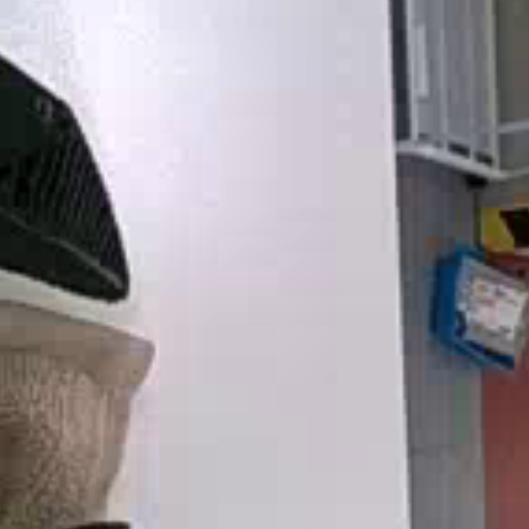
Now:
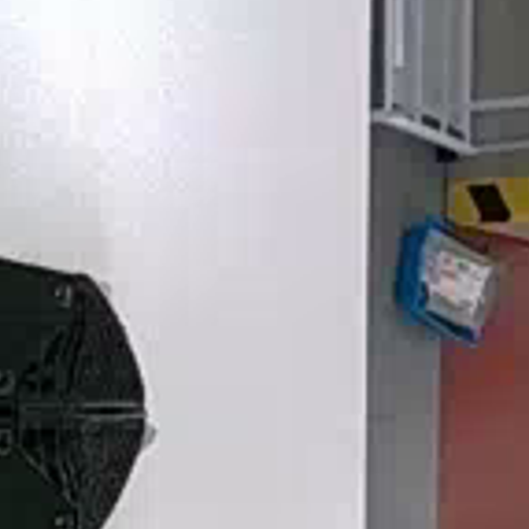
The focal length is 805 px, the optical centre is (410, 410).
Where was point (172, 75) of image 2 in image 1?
[164, 87]
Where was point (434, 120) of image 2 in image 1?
[462, 147]
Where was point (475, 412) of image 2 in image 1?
[519, 440]
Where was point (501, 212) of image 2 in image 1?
out of view
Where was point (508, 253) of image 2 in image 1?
out of view
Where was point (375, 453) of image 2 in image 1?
[419, 488]
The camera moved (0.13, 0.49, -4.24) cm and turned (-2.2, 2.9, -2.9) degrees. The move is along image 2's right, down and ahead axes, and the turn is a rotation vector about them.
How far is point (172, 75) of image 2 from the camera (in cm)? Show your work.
Match in image 1: (164, 87)
Lens distortion: small
Corrected for the turn = (164, 87) rotated by (2.2, -2.9, 2.9) degrees = (132, 31)
Disparity in y = 31 - 75 = -44 px
Pixels from centre = 31 - 410 = -379 px
Depth = (focal length × move down - pixels from centre × move ahead) / disparity = (805 × 0.49 - (-379) × (-4.24)) / (-44) = (394.45 - 1606.96) / (-44) = -1212.51 / (-44) = 27.6 cm
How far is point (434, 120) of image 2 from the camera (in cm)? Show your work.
Match in image 1: (462, 147)
Lens distortion: small
Corrected for the turn = (462, 147) rotated by (2.2, -2.9, 2.9) degrees = (436, 115)
Disparity in y = 115 - 120 = -5 px, too small to triangulate
Estimated depth ≈ 183.7 cm
